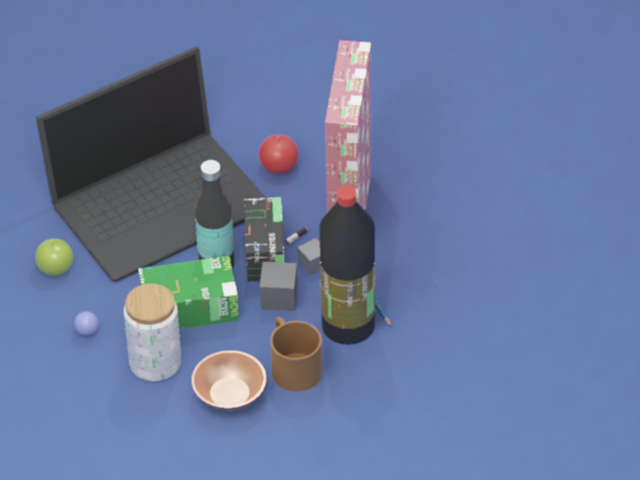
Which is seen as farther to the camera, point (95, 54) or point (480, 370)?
point (95, 54)

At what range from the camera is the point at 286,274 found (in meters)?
4.390

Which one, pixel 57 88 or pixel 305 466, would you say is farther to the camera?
pixel 57 88

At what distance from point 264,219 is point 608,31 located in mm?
817

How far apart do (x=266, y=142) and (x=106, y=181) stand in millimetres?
284

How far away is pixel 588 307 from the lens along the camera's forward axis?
4.405 meters

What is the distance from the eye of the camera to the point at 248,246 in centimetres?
441.1

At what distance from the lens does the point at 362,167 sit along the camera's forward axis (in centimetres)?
443.3

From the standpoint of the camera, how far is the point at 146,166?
15.182 feet

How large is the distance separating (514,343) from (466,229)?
26.5 centimetres

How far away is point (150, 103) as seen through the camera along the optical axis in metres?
4.561

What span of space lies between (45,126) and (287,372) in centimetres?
60.4

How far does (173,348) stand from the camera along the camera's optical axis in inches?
168.18

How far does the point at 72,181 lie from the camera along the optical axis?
4561mm

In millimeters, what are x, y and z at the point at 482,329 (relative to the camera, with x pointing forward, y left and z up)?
(4376, -266, -146)

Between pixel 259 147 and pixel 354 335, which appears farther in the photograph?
pixel 259 147

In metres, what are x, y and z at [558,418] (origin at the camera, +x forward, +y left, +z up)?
(4.245, -0.379, -0.283)
